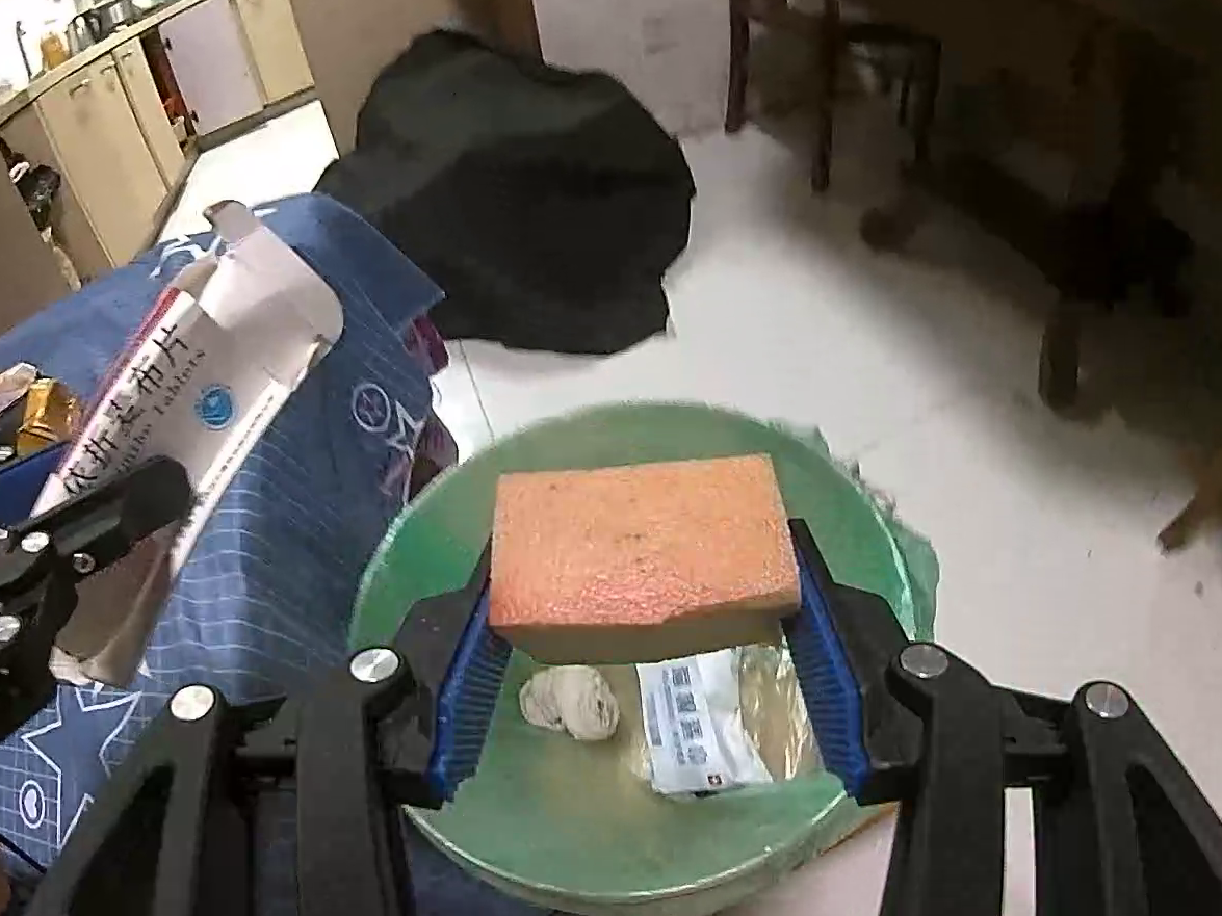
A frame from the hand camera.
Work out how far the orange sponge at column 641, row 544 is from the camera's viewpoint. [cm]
9.7 cm

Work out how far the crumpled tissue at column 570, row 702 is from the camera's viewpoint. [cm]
34.1 cm

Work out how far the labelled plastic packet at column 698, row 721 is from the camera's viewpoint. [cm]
30.6 cm

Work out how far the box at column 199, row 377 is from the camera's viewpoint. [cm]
12.5 cm

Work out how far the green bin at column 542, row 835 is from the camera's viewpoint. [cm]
23.5 cm

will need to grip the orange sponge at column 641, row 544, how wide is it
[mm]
33 mm

